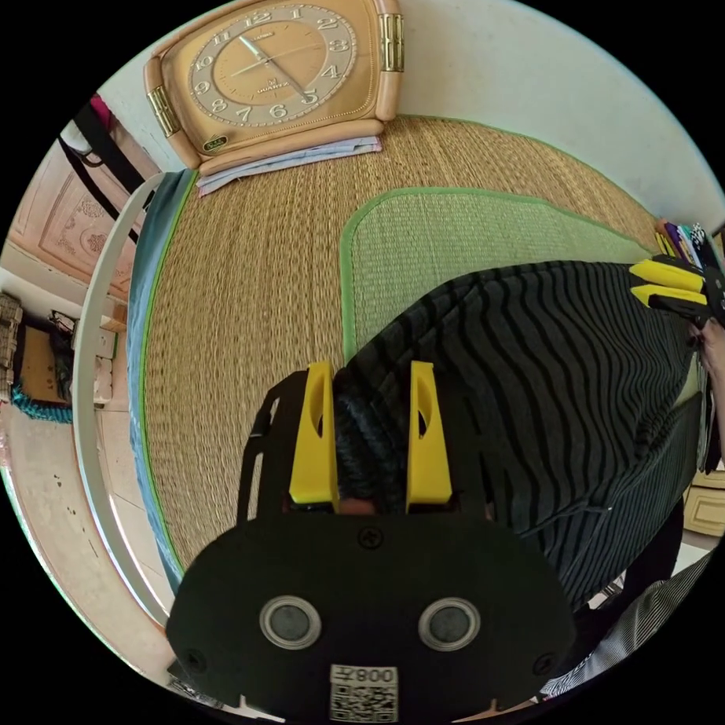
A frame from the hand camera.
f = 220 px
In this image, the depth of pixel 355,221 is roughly 23.5 cm.
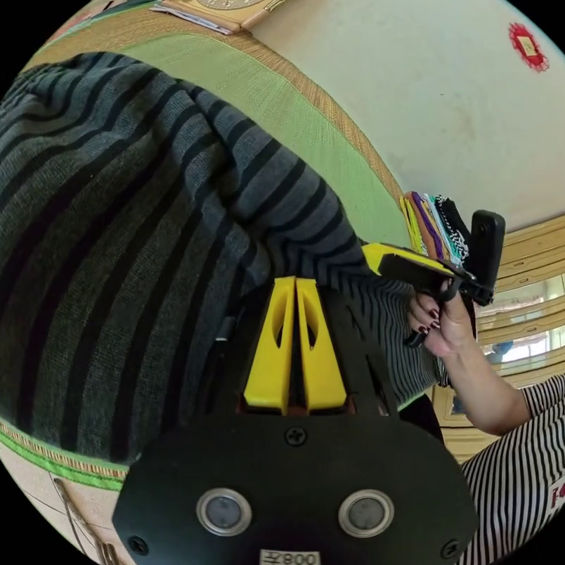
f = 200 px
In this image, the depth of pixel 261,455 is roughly 4.2 cm.
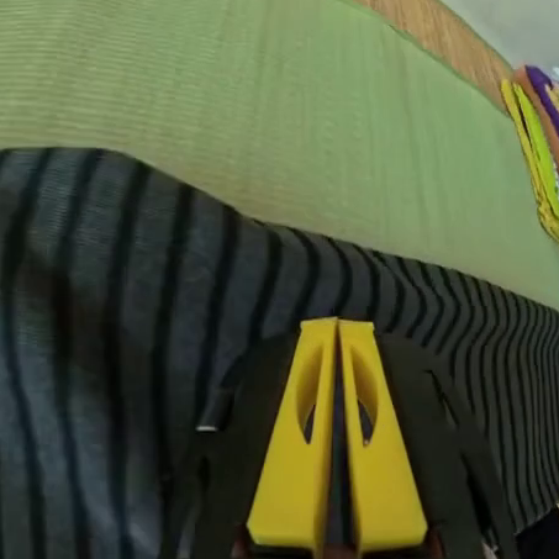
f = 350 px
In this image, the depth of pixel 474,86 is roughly 55.5 cm.
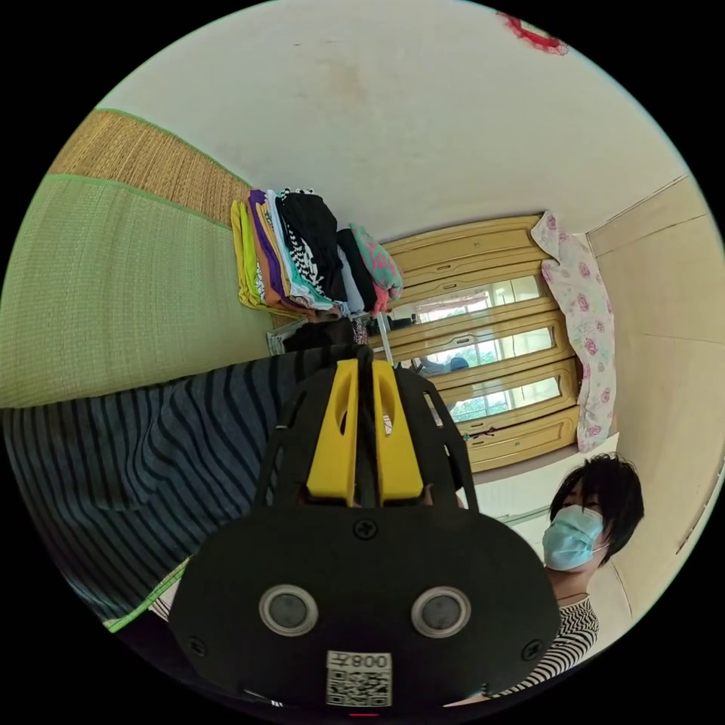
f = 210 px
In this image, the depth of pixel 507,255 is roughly 114.2 cm.
